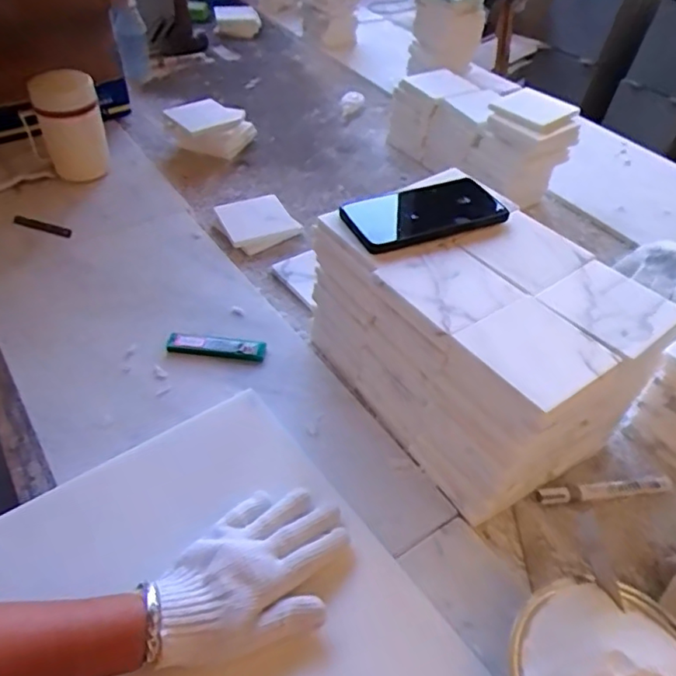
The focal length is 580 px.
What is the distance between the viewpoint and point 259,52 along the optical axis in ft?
4.714

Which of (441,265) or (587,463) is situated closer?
(441,265)

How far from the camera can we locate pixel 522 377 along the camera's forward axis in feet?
1.498

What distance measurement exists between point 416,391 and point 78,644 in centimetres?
34.5

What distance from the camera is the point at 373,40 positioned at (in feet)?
5.094

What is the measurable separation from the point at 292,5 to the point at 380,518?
60.75 inches

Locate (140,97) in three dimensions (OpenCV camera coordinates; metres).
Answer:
(-0.417, -0.507, 1.222)

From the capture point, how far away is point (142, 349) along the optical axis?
27.07 inches

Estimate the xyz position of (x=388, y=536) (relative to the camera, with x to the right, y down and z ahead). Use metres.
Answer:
(0.046, 0.183, 0.535)

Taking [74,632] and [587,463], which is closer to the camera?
[74,632]

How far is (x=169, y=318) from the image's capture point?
72.9 centimetres

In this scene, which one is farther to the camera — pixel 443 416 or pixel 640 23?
pixel 640 23

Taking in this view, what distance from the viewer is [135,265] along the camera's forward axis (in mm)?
795

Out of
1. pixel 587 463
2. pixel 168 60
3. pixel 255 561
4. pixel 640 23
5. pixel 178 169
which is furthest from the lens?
pixel 640 23

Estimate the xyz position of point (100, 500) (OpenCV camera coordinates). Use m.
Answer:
(-0.221, 0.152, 0.541)

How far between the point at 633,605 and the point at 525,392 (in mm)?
199

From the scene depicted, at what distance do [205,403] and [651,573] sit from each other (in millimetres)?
465

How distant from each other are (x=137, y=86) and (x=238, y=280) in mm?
736

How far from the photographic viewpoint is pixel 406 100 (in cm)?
102.6

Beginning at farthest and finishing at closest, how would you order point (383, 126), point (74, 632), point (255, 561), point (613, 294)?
point (383, 126) → point (613, 294) → point (255, 561) → point (74, 632)

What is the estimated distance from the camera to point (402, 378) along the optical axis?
58.4 cm

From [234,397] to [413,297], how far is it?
0.241 m

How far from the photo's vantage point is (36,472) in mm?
580
